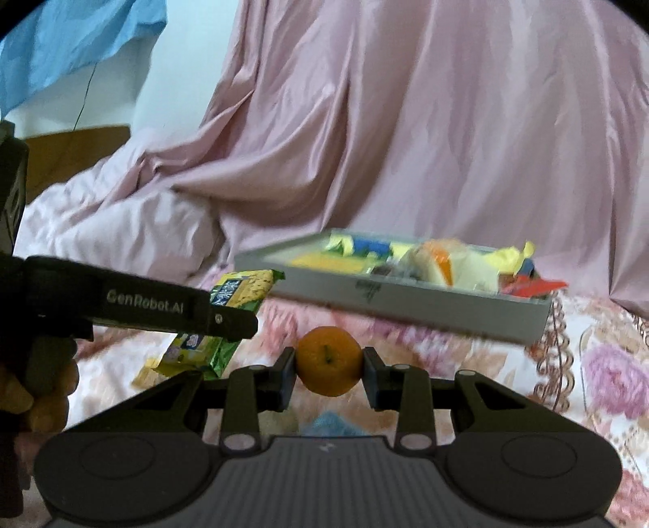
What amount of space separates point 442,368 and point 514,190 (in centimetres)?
38.2

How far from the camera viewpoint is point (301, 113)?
0.513 m

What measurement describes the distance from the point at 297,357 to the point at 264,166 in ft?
1.325

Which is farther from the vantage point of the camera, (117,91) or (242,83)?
(117,91)

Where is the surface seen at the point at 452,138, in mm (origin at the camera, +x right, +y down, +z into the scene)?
(233, -267, 480)

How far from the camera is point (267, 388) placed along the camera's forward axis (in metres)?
0.095

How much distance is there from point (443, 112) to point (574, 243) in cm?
36.4

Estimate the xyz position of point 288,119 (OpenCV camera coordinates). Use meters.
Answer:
(-0.078, -0.318, 0.525)

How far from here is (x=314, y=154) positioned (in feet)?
1.631

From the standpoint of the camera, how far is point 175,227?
44.1 cm

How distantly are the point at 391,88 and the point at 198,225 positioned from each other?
17.33 inches

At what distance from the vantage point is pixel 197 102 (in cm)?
86.0

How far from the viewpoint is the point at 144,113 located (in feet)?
3.400

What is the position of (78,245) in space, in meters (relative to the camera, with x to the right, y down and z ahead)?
(-0.345, -0.049, 0.307)

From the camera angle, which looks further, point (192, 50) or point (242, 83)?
point (192, 50)

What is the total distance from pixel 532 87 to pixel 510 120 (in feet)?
0.265

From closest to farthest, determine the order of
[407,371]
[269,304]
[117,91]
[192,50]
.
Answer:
[407,371], [269,304], [192,50], [117,91]

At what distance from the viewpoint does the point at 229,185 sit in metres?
0.454

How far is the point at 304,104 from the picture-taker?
518 millimetres

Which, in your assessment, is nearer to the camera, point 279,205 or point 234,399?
point 234,399

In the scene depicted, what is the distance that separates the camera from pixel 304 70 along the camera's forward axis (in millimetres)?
513

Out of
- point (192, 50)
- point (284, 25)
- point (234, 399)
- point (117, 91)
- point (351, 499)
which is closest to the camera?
point (351, 499)

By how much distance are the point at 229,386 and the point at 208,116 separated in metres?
0.615
